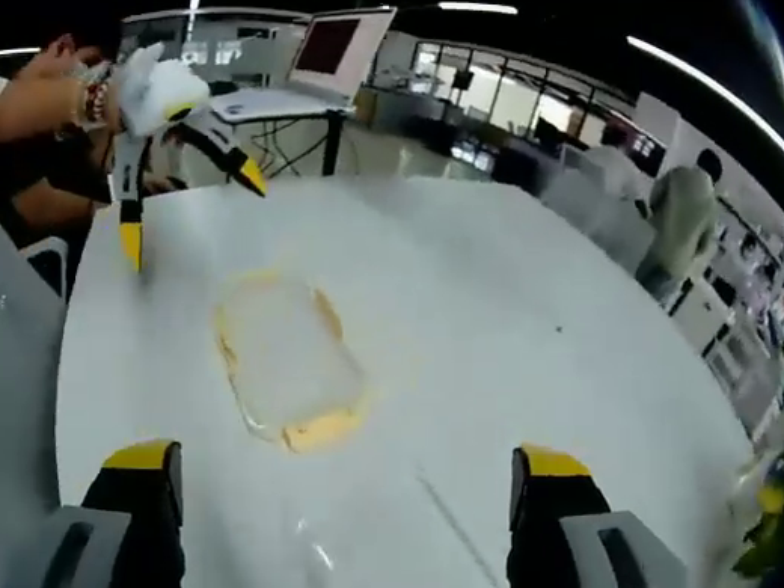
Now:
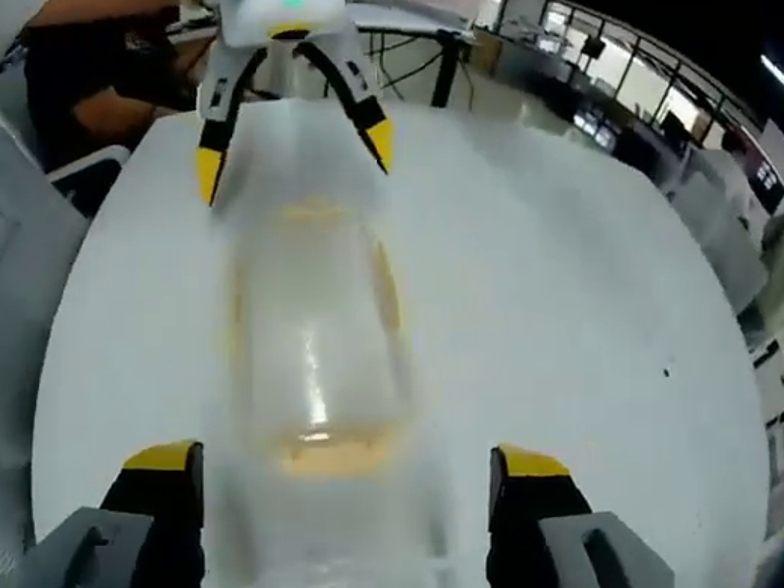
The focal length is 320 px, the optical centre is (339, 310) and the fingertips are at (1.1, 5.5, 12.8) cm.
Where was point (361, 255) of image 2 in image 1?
[306, 302]
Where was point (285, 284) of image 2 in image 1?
[255, 328]
